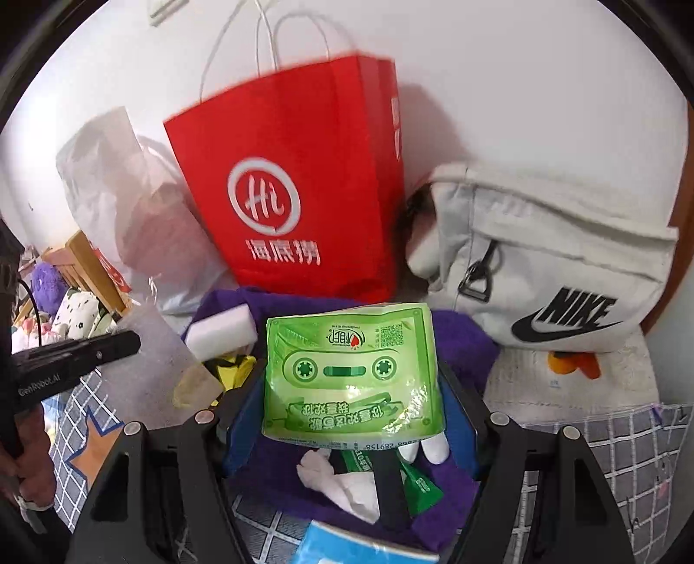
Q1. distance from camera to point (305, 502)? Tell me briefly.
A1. Close to 15.7 centimeters.

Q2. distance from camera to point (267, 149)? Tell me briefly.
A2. Close to 19.8 centimeters.

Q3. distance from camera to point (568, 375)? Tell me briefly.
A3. Close to 21.9 centimeters.

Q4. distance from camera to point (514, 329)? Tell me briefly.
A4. Close to 23.3 centimeters.

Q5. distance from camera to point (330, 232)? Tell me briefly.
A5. Close to 24.6 centimeters.

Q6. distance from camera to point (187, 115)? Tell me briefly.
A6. Close to 18.3 centimeters.

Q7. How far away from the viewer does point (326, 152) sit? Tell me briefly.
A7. 19.1 centimeters or so.

